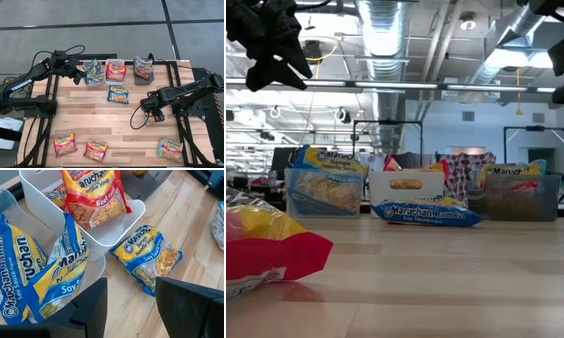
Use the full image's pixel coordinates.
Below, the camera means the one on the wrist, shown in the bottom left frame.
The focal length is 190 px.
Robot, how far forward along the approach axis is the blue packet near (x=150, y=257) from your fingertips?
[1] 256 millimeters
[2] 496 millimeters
[1]

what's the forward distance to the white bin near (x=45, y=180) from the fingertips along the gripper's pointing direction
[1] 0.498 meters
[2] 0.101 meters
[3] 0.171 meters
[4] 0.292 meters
[4]

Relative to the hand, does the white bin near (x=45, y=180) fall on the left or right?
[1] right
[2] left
[2]

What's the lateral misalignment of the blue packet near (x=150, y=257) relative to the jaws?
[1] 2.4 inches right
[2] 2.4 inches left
[1]

